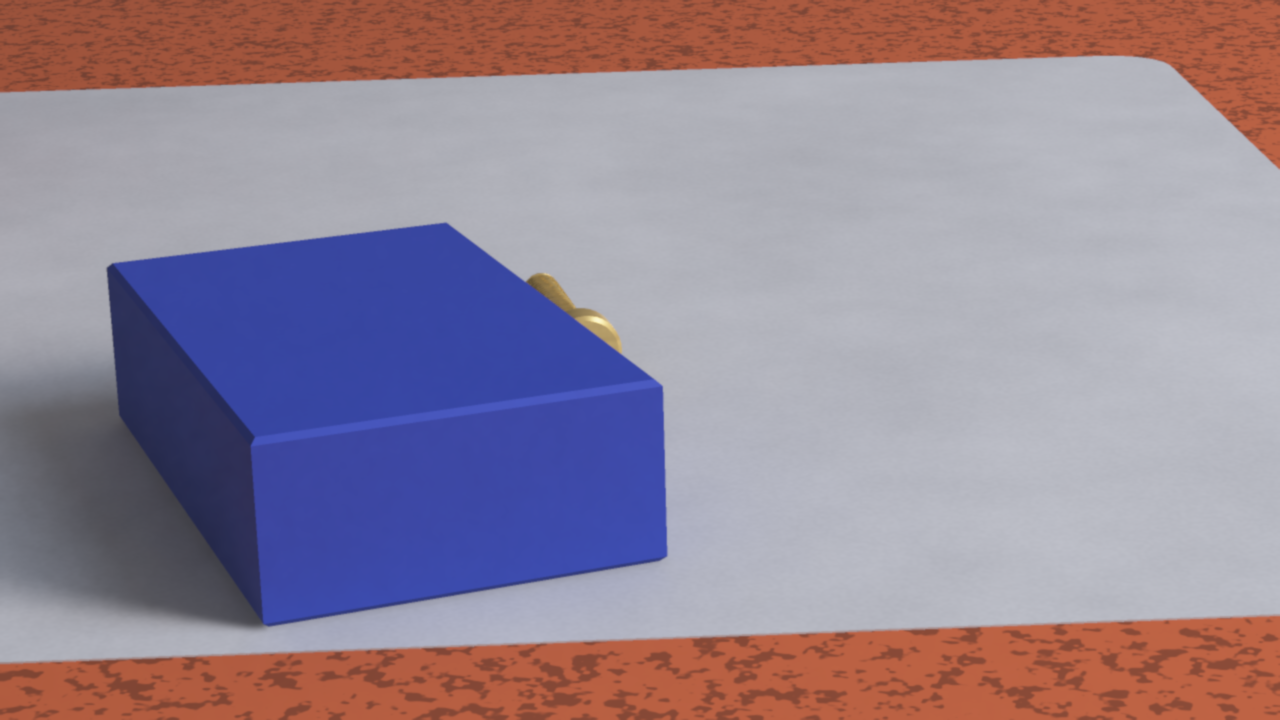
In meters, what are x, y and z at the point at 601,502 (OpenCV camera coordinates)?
(-0.005, 0.018, 0.355)

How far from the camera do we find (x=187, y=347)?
14.67 inches

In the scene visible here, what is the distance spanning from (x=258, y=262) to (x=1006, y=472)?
11.2 centimetres

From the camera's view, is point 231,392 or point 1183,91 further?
point 1183,91

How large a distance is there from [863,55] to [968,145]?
96 millimetres

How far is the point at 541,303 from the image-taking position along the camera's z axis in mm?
388

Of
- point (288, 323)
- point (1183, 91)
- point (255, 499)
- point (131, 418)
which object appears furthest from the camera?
point (1183, 91)

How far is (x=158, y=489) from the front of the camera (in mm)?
392

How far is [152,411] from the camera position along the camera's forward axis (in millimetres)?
395

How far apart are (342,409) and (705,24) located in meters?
0.377

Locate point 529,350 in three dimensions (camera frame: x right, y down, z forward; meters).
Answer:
(-0.014, -0.001, 0.367)

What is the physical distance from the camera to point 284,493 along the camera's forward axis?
34.0 cm

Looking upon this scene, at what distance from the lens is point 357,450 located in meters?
0.341

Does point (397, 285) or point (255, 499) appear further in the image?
point (397, 285)

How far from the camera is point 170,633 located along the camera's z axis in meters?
0.343

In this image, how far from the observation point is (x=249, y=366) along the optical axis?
36.4cm

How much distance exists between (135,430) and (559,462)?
8.5 cm

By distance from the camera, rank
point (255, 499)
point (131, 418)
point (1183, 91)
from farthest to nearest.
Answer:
point (1183, 91), point (131, 418), point (255, 499)

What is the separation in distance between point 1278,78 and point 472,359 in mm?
317

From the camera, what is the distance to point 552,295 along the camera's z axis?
0.449 m

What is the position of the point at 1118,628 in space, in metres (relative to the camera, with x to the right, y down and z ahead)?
(0.057, 0.032, 0.338)
